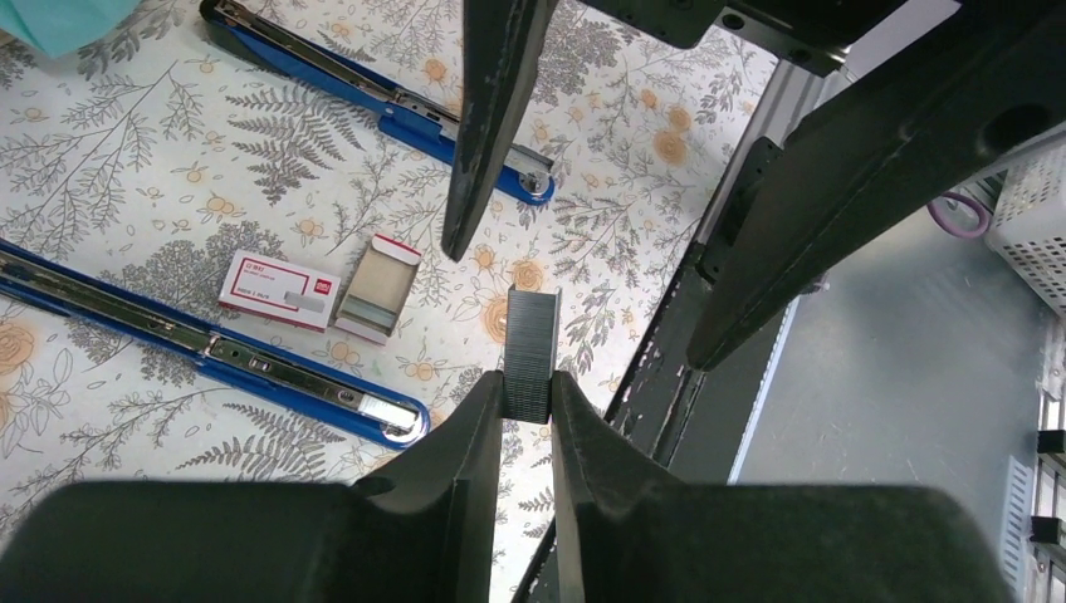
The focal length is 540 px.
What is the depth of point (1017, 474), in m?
0.62
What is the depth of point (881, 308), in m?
0.60
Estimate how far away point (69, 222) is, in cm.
33.4
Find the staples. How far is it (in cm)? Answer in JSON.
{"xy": [529, 331], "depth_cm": 13.6}
